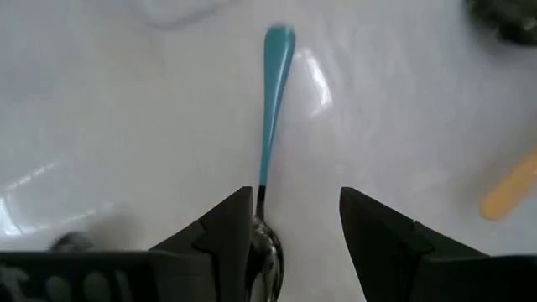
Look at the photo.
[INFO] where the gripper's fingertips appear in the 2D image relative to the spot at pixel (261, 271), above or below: above
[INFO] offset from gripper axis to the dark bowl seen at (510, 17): 0.145 m right and 0.076 m up
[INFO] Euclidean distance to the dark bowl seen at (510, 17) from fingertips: 0.193 m
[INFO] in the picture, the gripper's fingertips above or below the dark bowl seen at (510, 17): below
